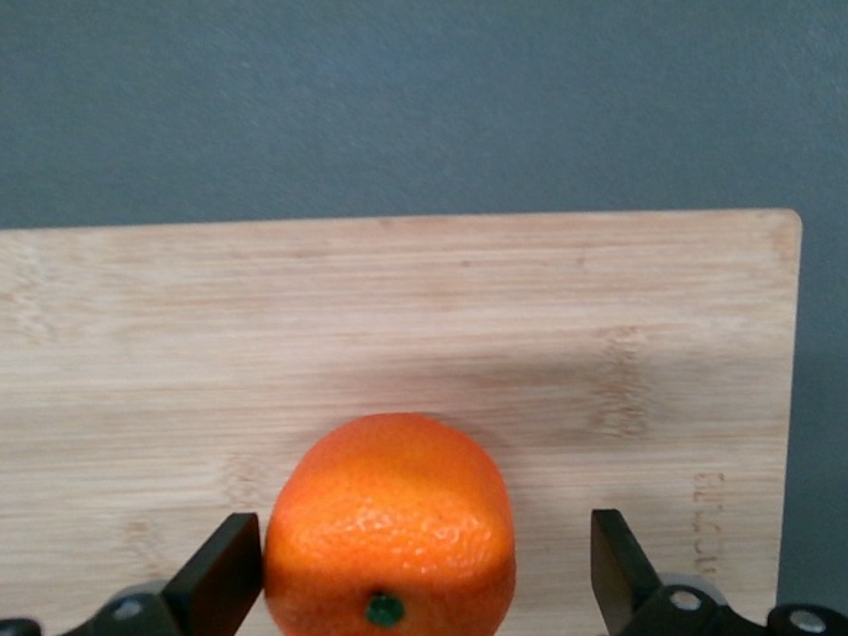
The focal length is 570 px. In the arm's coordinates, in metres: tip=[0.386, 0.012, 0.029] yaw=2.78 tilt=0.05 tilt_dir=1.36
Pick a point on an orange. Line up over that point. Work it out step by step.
Orange: pixel (390, 538)
Going straight down, the gripper lands at: (428, 548)
Error right in the picture ≈ -0.006 m
Error up in the picture ≈ 0.021 m
Picture right, in the arm's axes = (cos(yaw), sin(yaw)) = (cos(2.78), sin(2.78)) = (-0.935, 0.354)
Picture up, in the arm's axes = (-sin(yaw), cos(yaw)) = (-0.354, -0.935)
Move = error right × picture right + error up × picture up = -0.006 × (-0.935, 0.354) + 0.021 × (-0.354, -0.935) = (-0.002, -0.022) m
Target = tip + move = (0.386, 0.012) + (-0.002, -0.022) = (0.384, -0.010) m
Distance to move = √((-0.002)² + (-0.022)²) = 0.022 m
Already lined up (within 0.02 m)? 0.022 ≥ 0.02, so no
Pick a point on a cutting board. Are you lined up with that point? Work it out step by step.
Cutting board: pixel (610, 350)
Going straight down, the gripper lands at: (428, 548)
Error right in the picture ≈ 0.058 m
Error up in the picture ≈ 0.054 m
Picture right, in the arm's axes = (cos(yaw), sin(yaw)) = (cos(2.78), sin(2.78)) = (-0.935, 0.354)
Picture up, in the arm's axes = (-sin(yaw), cos(yaw)) = (-0.354, -0.935)
Move = error right × picture right + error up × picture up = 0.058 × (-0.935, 0.354) + 0.054 × (-0.354, -0.935) = (-0.073, -0.030) m
Target = tip + move = (0.386, 0.012) + (-0.073, -0.030) = (0.313, -0.018) m
Distance to move = √((-0.073)² + (-0.030)²) = 0.079 m
Lined up (within 0.02 m)? 0.079 ≥ 0.02, so no
